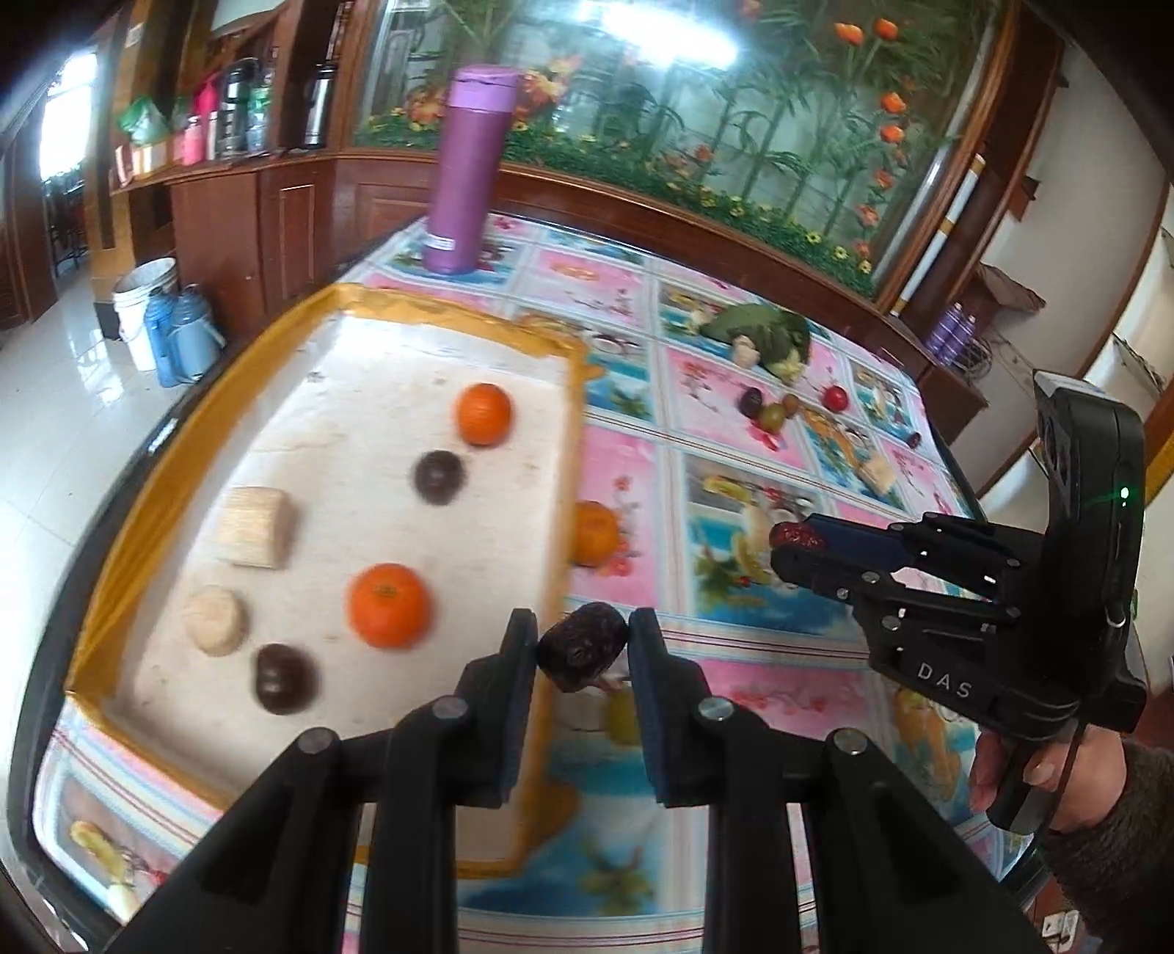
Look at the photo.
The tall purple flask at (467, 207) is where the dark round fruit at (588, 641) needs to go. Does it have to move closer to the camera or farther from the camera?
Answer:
Farther
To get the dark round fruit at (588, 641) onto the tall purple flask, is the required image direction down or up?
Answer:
Up
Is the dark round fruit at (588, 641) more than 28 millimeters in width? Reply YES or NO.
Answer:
NO
